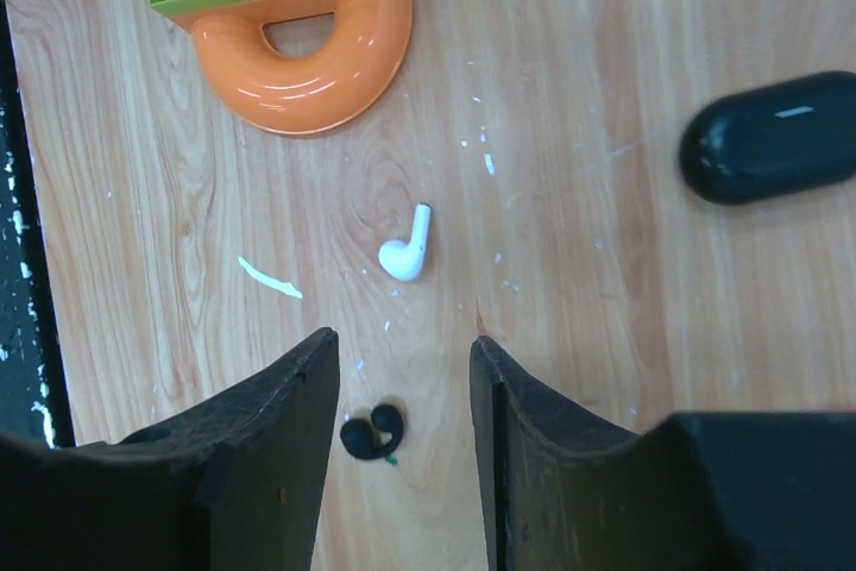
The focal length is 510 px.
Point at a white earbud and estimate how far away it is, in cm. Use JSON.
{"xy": [401, 255], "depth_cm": 20.4}
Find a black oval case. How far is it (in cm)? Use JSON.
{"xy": [786, 137], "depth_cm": 17.0}
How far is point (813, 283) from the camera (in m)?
0.19
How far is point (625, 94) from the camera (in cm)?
19.9
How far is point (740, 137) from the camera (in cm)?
17.3
